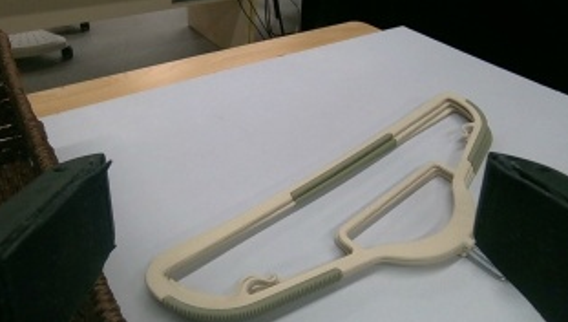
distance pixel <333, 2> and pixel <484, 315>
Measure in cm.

~135.1 cm

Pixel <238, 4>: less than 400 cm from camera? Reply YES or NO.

YES

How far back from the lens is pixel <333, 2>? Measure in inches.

~57.0 in

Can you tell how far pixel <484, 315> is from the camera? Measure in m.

~0.284 m

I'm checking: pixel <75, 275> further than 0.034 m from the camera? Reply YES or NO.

YES

